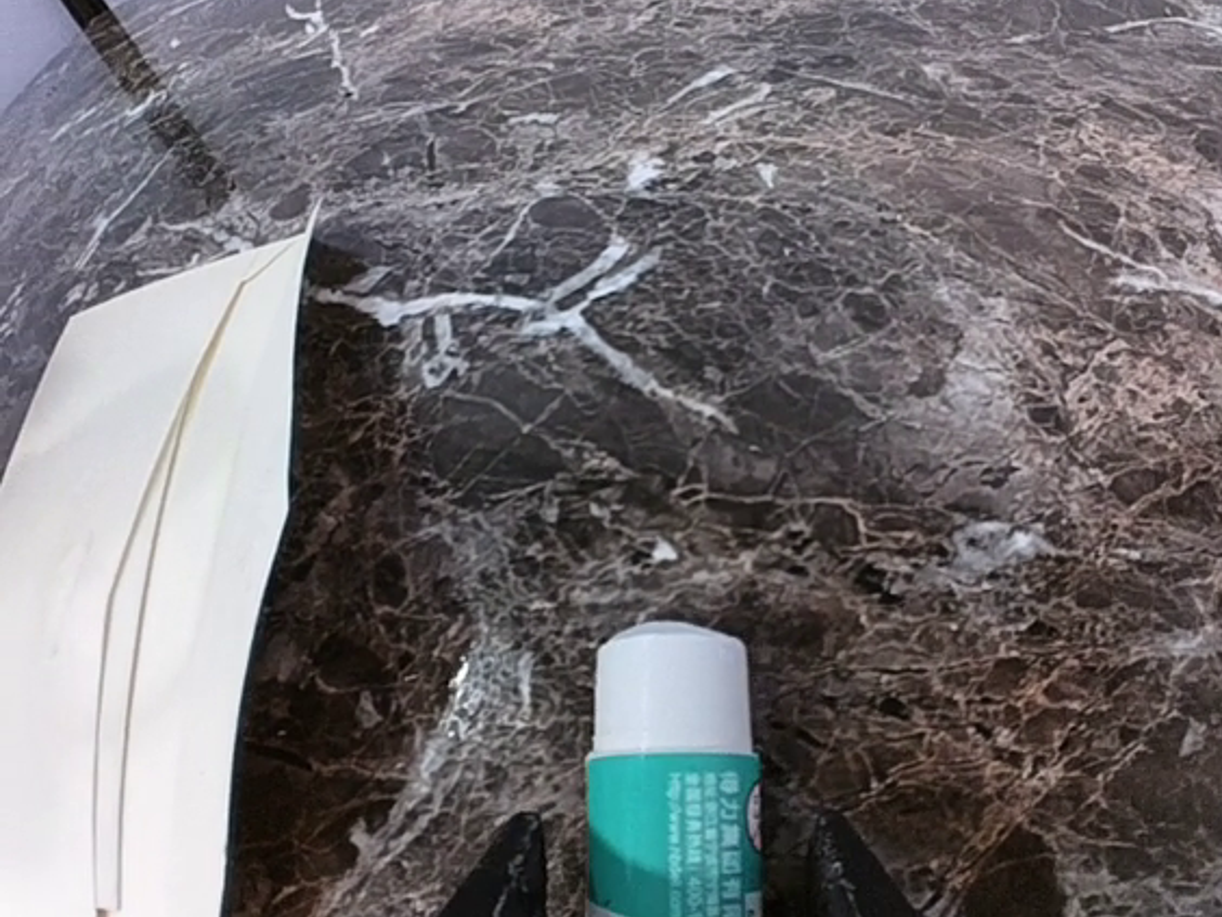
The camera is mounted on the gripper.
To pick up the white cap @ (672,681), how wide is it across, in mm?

20

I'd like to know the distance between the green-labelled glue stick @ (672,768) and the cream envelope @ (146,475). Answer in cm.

15.5

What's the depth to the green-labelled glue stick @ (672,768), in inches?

3.4

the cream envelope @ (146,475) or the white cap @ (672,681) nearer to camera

white cap

